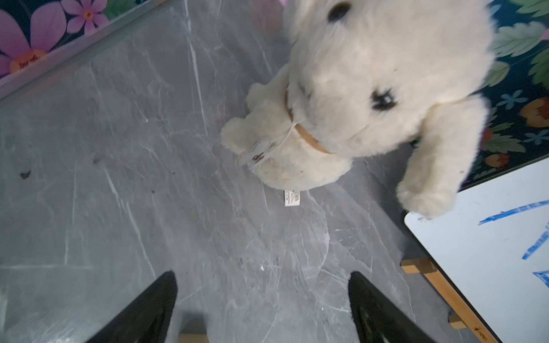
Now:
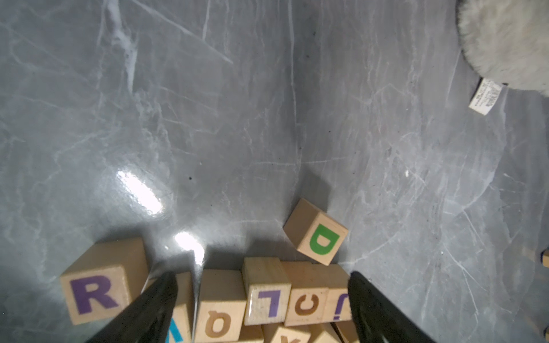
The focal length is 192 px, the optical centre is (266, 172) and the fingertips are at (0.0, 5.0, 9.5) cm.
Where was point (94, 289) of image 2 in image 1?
out of view
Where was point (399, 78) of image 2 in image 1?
[226, 215]
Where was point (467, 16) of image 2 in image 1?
[252, 168]
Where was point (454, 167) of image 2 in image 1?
[296, 245]
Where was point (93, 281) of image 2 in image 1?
out of view
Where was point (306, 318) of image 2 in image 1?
out of view
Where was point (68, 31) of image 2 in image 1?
out of view
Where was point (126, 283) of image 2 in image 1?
out of view
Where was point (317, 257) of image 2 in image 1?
out of view
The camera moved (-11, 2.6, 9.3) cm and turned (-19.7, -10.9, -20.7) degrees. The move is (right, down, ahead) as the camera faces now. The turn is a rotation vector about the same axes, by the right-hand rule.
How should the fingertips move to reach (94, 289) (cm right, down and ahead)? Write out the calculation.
Same point in image 1: out of view, so can't triangulate
Estimated depth ~ 10.4 cm
Right of the camera ~ -9.3 cm
Down from the camera ~ 5.9 cm
From the fingertips = (right, down, depth) - fingertips = (-9.3, 5.9, 10.4) - (0.0, 5.0, 9.5) = (-9.3, 0.9, 0.9) cm
Between the fingers? no
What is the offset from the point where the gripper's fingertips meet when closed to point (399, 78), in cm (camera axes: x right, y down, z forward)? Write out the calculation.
Same point in image 1: (226, 215)
Lens distortion: small
With the camera's turn undone = (226, 215) rotated by (19.7, 10.9, 20.7) degrees = (262, 139)
Parallax in x = 262 - 399 = -137 px
Pixels from centre = 262 - 266 = -4 px
Depth = (focal length * move right - pixels from centre * move ahead) / parallax = (192 * (-11) - (-4) * 9.3) / (-137) = (-2112 - (-37.2)) / (-137) = -2074.8 / (-137) = 15.1 cm
Right of the camera ~ 10.5 cm
Down from the camera ~ -7.0 cm
From the fingertips = (right, down, depth) - fingertips = (10.5, -7.0, 15.1) - (0.0, 5.0, 9.5) = (10.5, -12.0, 5.6) cm
Between the fingers? no
